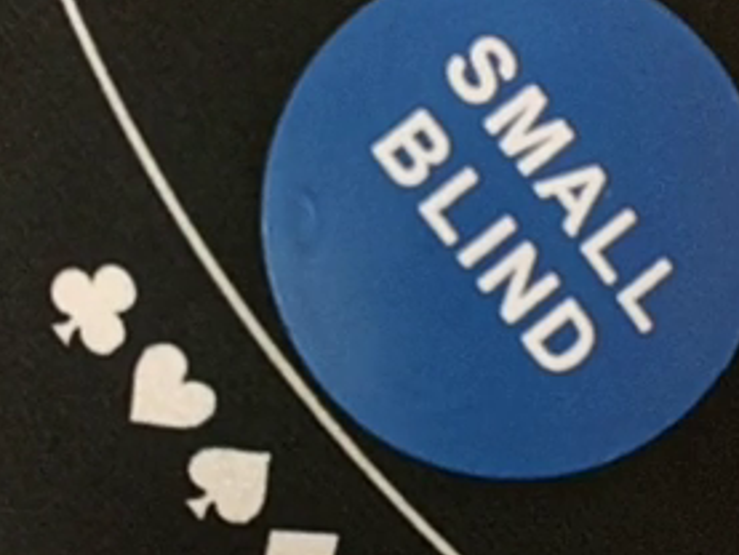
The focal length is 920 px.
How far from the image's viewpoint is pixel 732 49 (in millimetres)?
86

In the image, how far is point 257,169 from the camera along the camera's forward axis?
3.40 inches

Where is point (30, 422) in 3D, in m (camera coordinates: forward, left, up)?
(0.088, 0.034, -0.014)

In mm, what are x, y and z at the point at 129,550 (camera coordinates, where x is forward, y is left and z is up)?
(89, 25, -28)

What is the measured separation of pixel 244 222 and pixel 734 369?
2.00 inches

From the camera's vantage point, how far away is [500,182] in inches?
3.25

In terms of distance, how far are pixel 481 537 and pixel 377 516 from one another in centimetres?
1.1

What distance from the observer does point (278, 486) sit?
0.290 feet

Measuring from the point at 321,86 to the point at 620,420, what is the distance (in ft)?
0.137

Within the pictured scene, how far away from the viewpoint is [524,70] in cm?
8.2

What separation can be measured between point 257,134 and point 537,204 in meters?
0.027

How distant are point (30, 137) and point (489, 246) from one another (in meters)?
0.046

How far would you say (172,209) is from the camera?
87 mm

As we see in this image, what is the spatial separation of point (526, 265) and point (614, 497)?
0.026 meters

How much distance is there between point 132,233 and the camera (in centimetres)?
8.7

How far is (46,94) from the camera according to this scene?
0.282ft

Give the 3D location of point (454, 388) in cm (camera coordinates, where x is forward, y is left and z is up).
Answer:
(8.4, -0.8, -1.0)

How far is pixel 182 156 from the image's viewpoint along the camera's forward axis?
0.283ft
